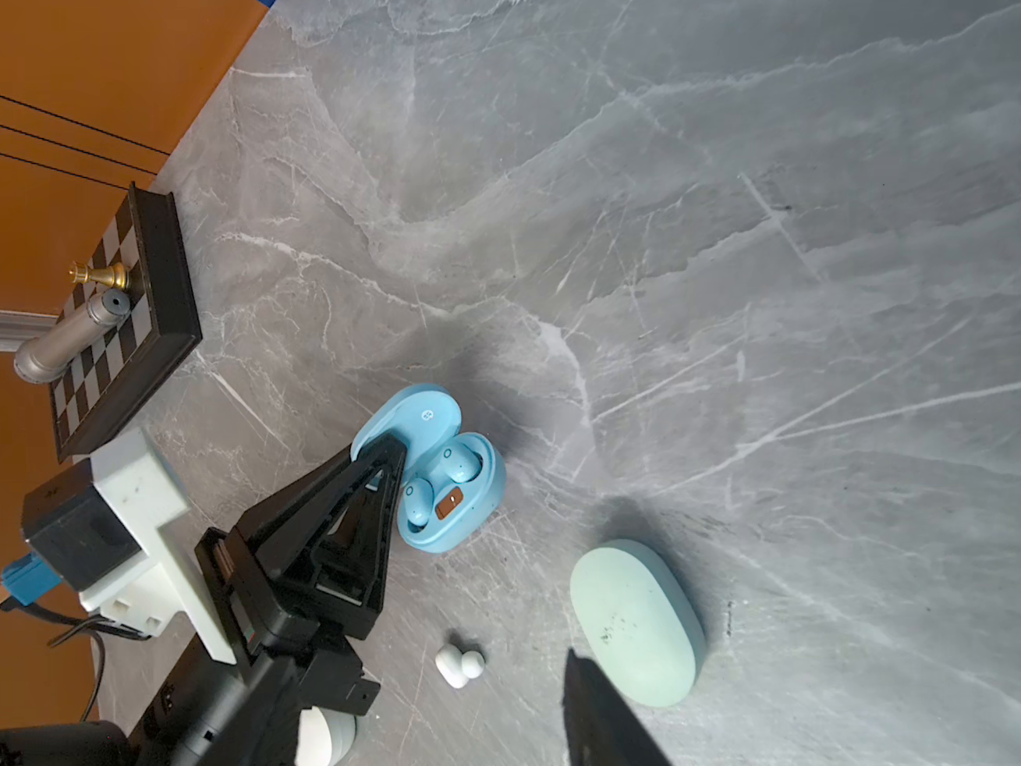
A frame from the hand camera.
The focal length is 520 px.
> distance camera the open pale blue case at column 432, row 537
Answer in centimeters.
From where the picture was taken, the open pale blue case at column 432, row 537 is about 23.7 cm away.
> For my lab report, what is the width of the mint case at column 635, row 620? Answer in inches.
Side to side, the width of the mint case at column 635, row 620 is about 1.7 in.
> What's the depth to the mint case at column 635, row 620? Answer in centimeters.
In this image, the depth of the mint case at column 635, row 620 is roughly 20.7 cm.
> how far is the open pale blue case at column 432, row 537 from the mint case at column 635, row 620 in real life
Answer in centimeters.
The distance from the mint case at column 635, row 620 to the open pale blue case at column 432, row 537 is 8.9 cm.
